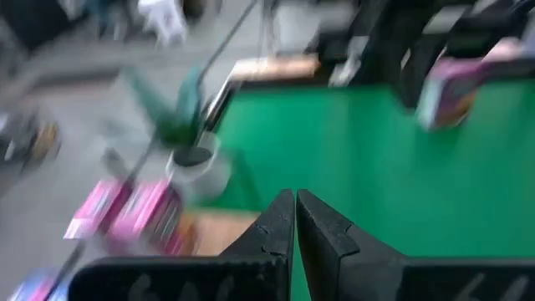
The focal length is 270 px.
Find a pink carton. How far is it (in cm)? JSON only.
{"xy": [145, 225], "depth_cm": 28.6}
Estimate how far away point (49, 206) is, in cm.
178.9
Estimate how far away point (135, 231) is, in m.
0.28
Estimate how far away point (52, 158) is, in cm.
220.3
